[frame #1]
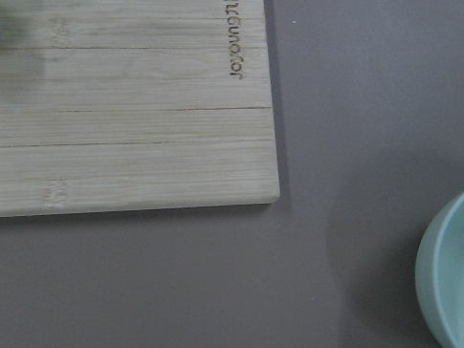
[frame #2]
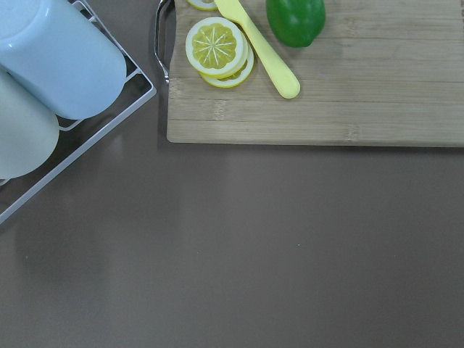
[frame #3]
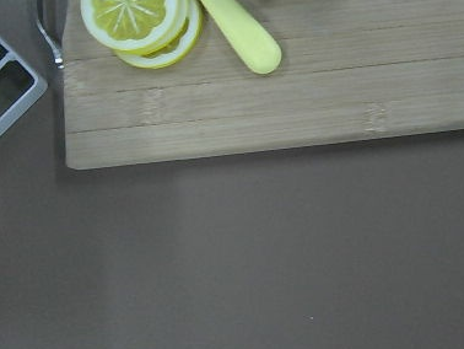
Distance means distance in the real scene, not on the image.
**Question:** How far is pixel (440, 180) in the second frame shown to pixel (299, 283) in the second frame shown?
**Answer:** 17.8 cm or so.

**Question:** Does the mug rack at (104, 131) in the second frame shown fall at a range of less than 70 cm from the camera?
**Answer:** Yes

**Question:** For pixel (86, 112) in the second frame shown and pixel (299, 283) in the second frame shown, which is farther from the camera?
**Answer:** I think pixel (299, 283) in the second frame shown.

